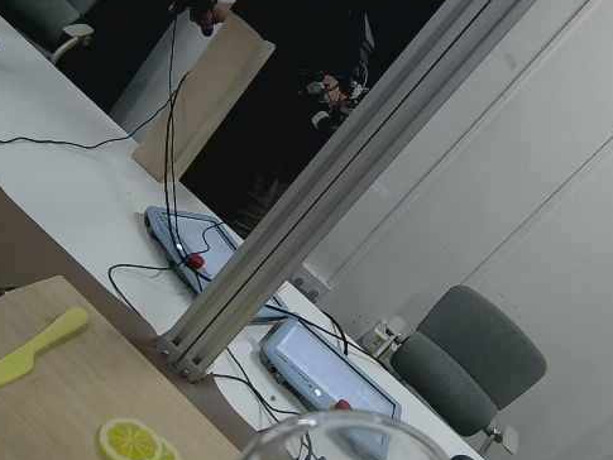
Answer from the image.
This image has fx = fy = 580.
* **nearest to cam (the point at (5, 121)|the point at (587, 284)):** point at (5, 121)
* **more distant: the point at (273, 279) or the point at (417, 250):** point at (417, 250)
* **direct distance the point at (273, 279)–the point at (564, 73) (meters):** 2.0
* **the point at (506, 127) distance from the point at (417, 250) (meters):** 0.6
